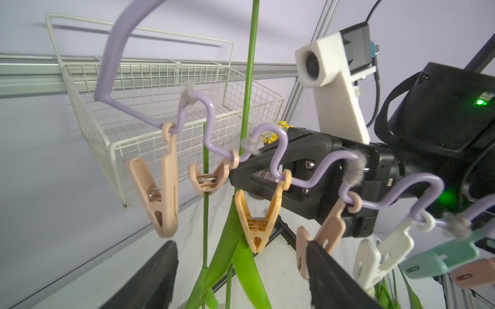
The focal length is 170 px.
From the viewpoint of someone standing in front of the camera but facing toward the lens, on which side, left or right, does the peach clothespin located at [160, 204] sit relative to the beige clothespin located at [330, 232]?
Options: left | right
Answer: right
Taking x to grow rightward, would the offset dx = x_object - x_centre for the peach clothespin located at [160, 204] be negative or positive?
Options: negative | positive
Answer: negative
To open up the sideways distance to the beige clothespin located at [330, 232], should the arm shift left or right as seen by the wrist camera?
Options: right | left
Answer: left
